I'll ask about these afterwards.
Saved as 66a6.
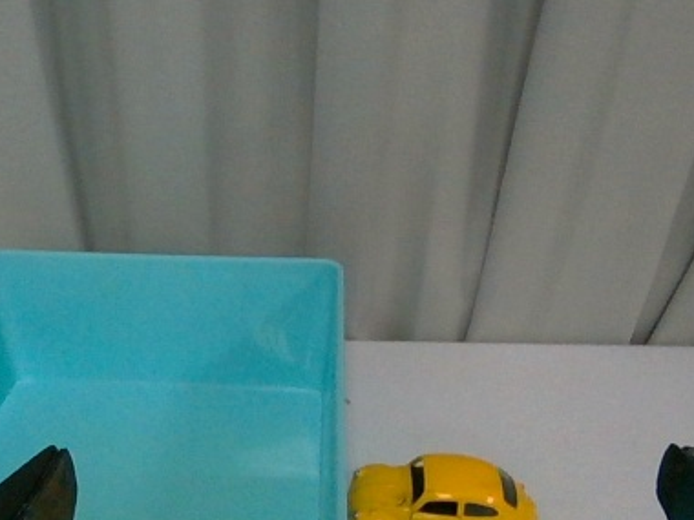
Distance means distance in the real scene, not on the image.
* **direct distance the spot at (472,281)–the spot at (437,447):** 0.140 m.
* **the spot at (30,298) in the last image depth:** 0.472 m.
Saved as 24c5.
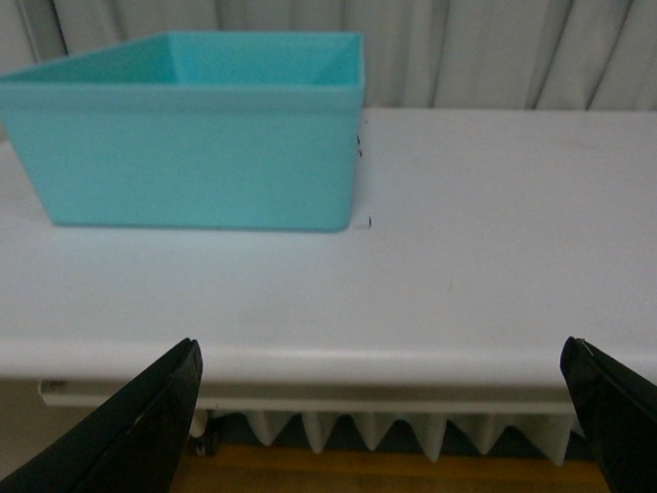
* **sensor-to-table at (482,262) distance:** 0.338 m.
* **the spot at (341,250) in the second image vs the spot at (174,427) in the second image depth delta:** 0.260 m.
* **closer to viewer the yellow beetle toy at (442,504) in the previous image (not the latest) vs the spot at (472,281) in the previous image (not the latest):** The yellow beetle toy at (442,504) in the previous image (not the latest).
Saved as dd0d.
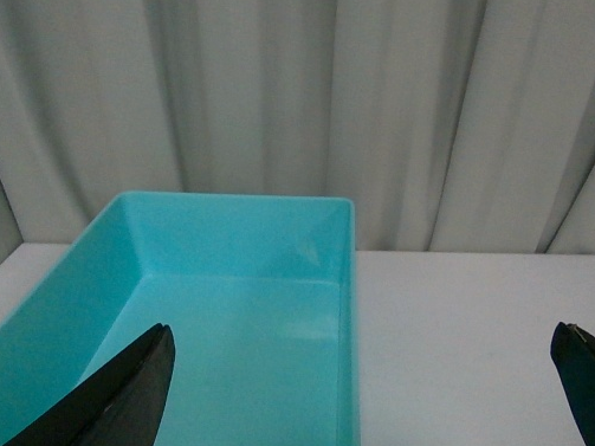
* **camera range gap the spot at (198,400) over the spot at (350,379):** 0.100 m.
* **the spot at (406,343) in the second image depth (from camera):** 0.267 m.
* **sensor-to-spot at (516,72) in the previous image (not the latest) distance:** 0.595 m.
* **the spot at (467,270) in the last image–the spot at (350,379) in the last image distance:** 0.307 m.
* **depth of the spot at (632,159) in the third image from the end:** 0.487 m.
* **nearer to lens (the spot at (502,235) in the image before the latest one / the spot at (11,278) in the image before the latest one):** The spot at (11,278) in the image before the latest one.
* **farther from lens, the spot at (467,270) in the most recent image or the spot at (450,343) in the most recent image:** The spot at (467,270) in the most recent image.
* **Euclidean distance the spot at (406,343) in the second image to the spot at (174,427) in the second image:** 0.196 m.
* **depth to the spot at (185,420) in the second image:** 0.092 m.
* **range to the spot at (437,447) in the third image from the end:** 0.470 m.
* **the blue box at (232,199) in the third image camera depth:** 0.472 m.
